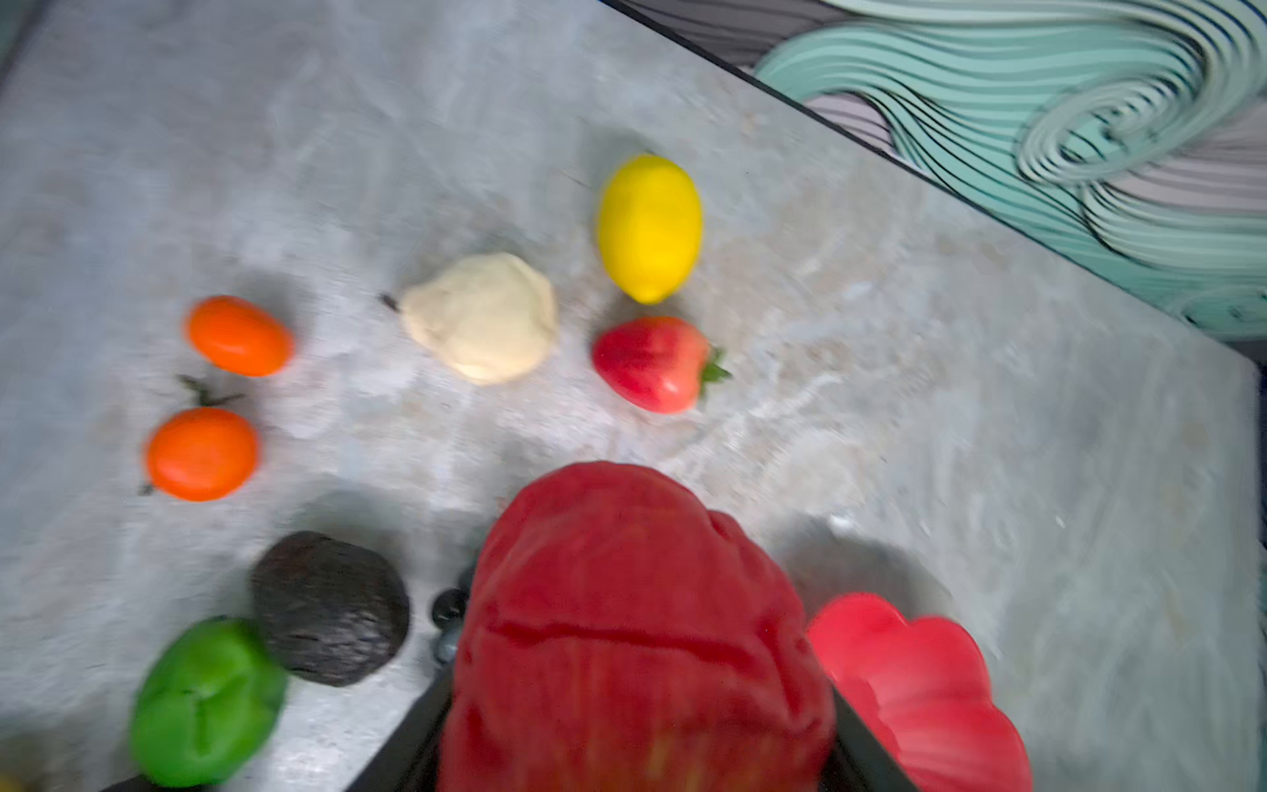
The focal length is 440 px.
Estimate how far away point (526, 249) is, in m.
0.299
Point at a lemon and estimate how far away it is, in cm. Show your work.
Pixel: (649, 210)
Endpoints: (597, 216), (700, 242)
Size in the image = √((700 − 597)² + (242 − 216)²) = 106 px
True size ≈ 6.8 cm
Distance = focal length × true size / size in the image = 440 × 6.8 / 106 = 28.2 cm
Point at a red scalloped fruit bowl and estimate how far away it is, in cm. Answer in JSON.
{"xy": [908, 674], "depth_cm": 31.6}
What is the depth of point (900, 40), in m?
0.330
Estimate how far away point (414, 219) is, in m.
0.282
